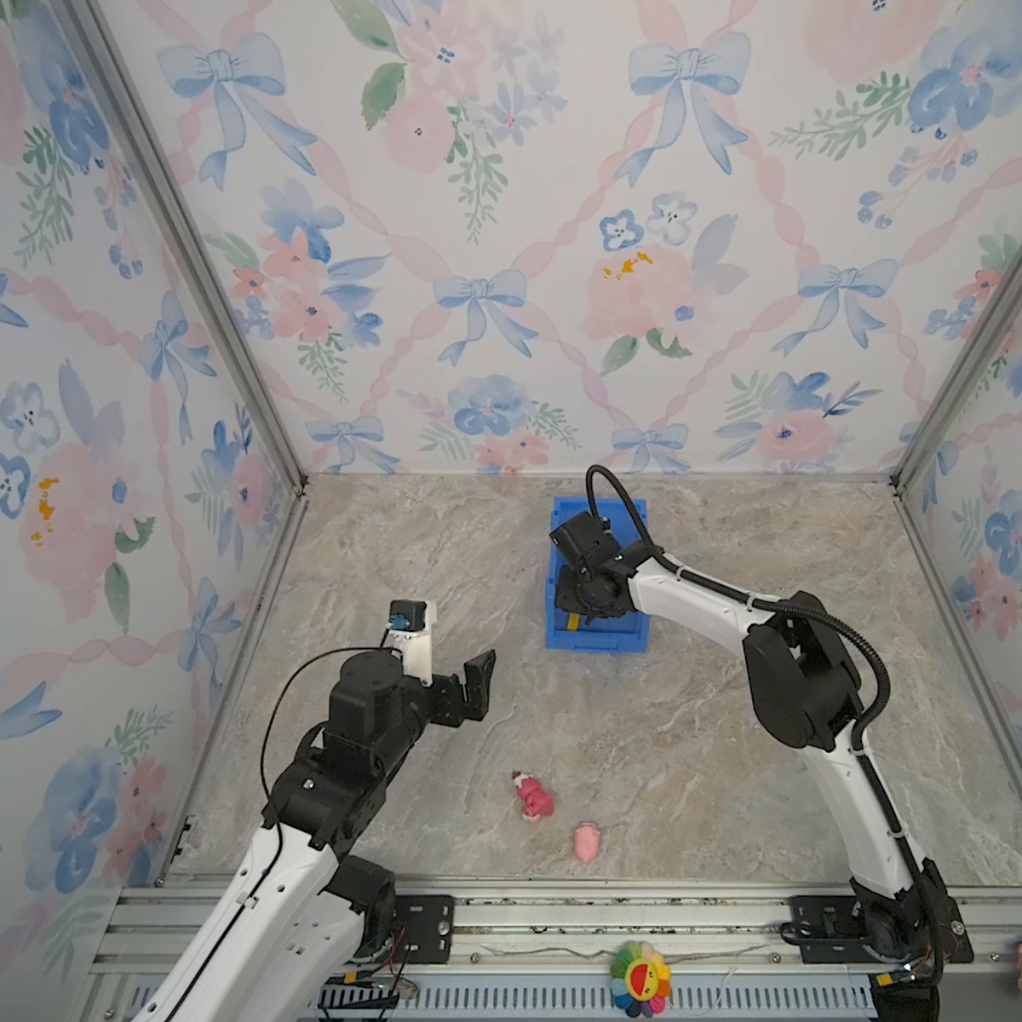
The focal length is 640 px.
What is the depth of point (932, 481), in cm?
118.2
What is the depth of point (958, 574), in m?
1.098
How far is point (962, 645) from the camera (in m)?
1.037
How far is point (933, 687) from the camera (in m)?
0.955
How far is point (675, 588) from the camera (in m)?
0.692
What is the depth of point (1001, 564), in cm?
99.4
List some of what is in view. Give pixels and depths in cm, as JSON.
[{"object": "small pink toy", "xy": [588, 840], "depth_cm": 80.5}, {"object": "pink red toy figure", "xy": [536, 803], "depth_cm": 81.9}]
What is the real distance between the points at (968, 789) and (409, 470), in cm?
105.6
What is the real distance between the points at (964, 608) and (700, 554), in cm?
45.8
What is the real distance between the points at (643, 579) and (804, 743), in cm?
23.6
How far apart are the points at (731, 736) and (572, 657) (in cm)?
25.8
